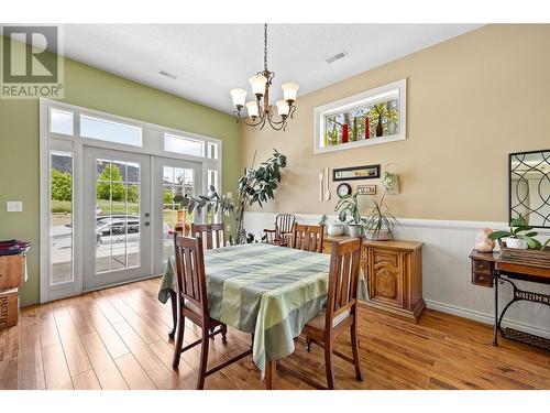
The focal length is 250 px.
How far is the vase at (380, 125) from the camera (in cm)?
337.7
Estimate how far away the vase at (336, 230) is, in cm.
342.2
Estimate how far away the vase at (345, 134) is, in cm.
371.9
